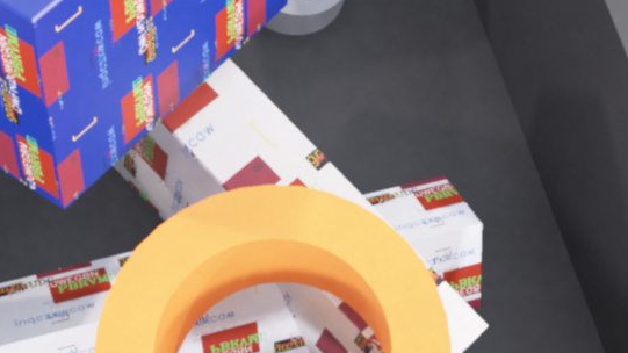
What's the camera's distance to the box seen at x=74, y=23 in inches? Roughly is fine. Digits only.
18
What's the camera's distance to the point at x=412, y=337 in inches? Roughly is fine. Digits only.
19
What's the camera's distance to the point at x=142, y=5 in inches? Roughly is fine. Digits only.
19
